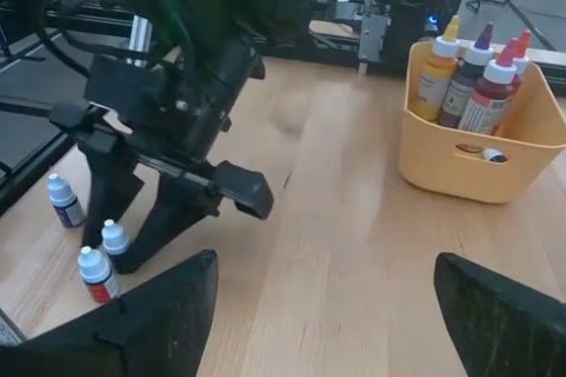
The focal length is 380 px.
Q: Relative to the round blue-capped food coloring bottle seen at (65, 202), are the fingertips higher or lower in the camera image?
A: In the camera image, the fingertips appear lower than the round blue-capped food coloring bottle seen at (65, 202).
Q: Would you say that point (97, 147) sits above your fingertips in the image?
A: Yes.
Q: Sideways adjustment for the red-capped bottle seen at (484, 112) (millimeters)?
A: About 183 millimeters to the right, I think.
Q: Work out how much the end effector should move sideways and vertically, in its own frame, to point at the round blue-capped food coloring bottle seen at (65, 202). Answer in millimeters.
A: The gripper should go 188 millimeters to the left and 41 millimeters down.
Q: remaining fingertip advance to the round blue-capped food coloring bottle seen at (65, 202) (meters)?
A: Close to 0.184 meters.
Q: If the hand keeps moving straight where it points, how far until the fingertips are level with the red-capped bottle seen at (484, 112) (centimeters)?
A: 30.4 centimeters more.
